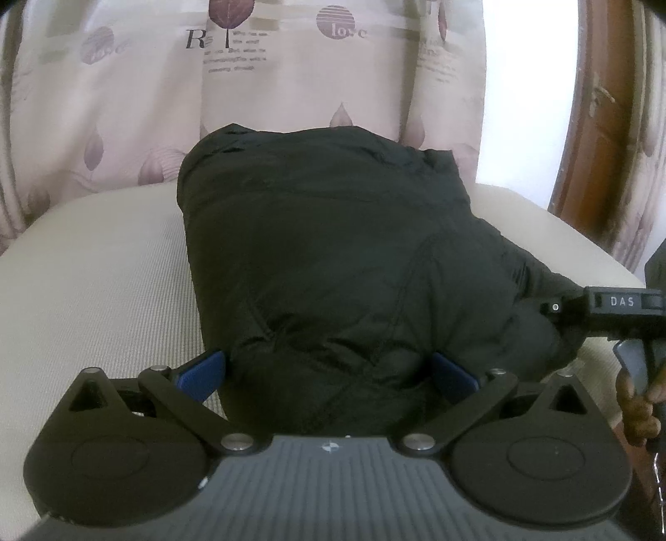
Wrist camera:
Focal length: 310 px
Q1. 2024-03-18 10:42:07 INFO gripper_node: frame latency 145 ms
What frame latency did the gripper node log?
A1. The gripper node logged a frame latency of 145 ms.

Q2. is the spot at pixel [477, 115] further away than 100 centimetres from cam
A2. no

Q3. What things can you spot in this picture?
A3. Dark garment, mattress, curtains, door, grippers, a hand

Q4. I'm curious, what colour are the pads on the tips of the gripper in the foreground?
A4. Dark blue

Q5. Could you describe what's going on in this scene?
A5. A dark, puffy garment is being held up over a cream mattress by black gripper jaws, with another gripper and a person's hand at the right. Patterned curtains hang behind it, and a wooden door stands in the background.

